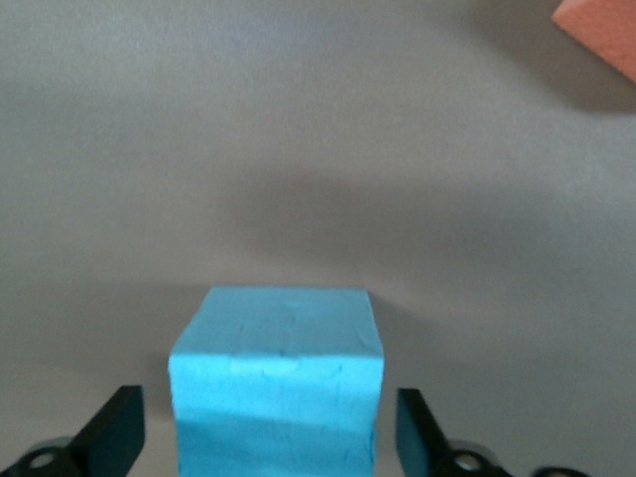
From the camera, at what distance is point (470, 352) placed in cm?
18.5

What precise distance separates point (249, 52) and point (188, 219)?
0.066 metres

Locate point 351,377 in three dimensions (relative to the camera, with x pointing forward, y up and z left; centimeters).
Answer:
(12.5, -3.9, -0.9)

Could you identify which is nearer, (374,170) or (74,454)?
(74,454)

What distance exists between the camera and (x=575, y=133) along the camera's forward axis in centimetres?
16.4

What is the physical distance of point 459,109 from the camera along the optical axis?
6.39 inches

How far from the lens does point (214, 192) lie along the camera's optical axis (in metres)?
0.169

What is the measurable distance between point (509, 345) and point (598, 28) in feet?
0.389

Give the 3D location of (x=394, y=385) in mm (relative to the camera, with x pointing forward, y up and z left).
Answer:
(188, -62, -32)

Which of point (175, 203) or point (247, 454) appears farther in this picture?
point (175, 203)

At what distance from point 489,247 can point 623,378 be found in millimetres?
83

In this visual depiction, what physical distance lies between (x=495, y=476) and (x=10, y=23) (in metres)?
0.208

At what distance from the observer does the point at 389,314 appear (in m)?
0.181

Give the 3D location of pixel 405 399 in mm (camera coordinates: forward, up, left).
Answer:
(139, -50, -27)

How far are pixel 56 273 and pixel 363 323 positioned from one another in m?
0.126

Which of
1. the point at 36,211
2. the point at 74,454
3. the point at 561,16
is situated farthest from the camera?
the point at 36,211

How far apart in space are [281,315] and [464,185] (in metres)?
0.084

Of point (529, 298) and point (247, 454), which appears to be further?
point (529, 298)

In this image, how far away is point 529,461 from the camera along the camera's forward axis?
19.7cm

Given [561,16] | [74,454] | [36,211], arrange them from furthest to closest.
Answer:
1. [36,211]
2. [561,16]
3. [74,454]

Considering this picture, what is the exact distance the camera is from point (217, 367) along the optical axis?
12.2 centimetres

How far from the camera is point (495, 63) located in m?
0.159

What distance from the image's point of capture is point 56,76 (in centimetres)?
15.9
